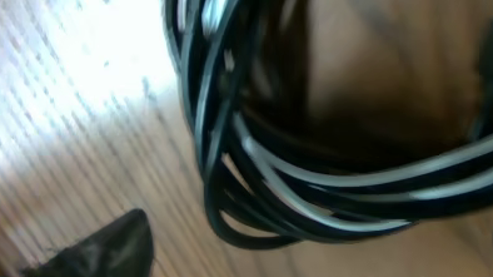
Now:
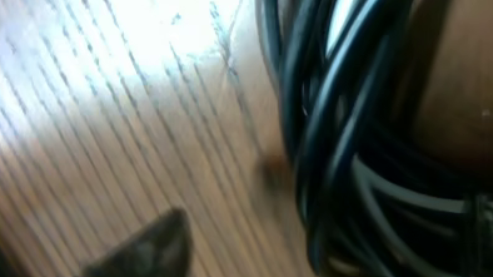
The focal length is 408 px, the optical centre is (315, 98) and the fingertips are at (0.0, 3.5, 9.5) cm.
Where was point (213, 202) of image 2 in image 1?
[150, 198]
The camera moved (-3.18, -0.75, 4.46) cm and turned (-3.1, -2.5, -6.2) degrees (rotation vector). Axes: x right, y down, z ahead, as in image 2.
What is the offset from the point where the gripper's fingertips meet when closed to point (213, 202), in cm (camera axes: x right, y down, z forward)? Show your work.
Match in image 1: (150, 198)
Lens distortion: small
With the camera's turn undone = (150, 198) rotated by (3.1, 2.5, 6.2) degrees = (164, 157)
Parallax in x = 164 - 213 = -49 px
Pixels from centre = 164 - 315 = -151 px
Depth = (focal length × move right - pixels from centre × move ahead) / parallax = (408 × (-3.18) - (-151) × 4.46) / (-49) = (-1297.44 - (-673.46)) / (-49) = -623.98 / (-49) = 12.7 cm
Right of the camera = (x - centre x) × depth / focal length = (213 - 315) × 12.7 / 408 = -3.2 cm
Down from the camera = (y - centre y) × depth / focal length = (202 - 98) × 12.7 / 408 = 3.2 cm
Offset = (right, down, depth) - fingertips = (-3.2, 3.2, 12.7) - (0.0, 3.5, 9.5) = (-3.2, -0.3, 3.2) cm
Between the fingers? no
